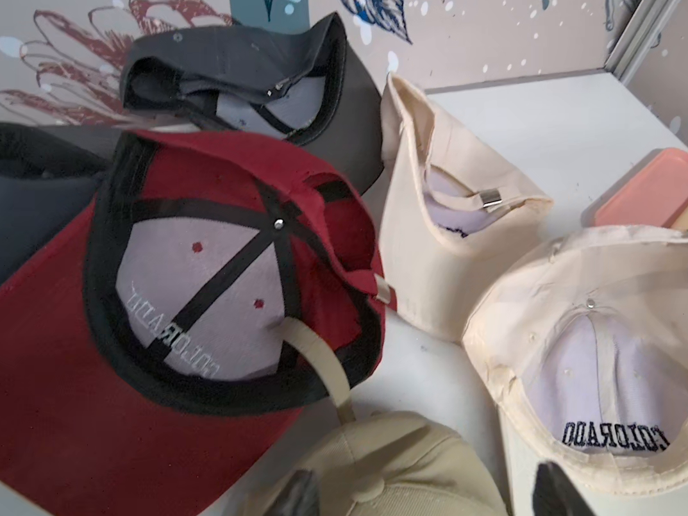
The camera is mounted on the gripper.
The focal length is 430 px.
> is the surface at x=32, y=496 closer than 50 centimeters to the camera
Yep.
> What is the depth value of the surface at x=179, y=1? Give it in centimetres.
46.0 centimeters.
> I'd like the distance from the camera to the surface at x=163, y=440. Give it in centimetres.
30.5 centimeters.
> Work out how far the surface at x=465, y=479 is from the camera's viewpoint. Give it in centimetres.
23.6 centimeters.
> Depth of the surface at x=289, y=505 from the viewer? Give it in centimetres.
8.6 centimeters.
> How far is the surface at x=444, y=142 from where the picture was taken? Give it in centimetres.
46.0 centimeters.
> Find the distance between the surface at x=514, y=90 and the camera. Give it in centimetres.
61.3 centimeters.
